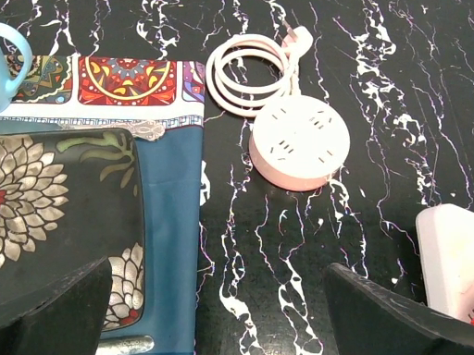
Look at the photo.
Which side of the gripper, right or left, faces away from the round pink-white socket @ (299, 144) in the camera image? Format: JSON
Answer: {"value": "left"}
In the camera's view, which direction should the gripper travel to get farther from the round pink-white socket @ (299, 144), right or left? Format: JSON
Answer: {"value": "left"}
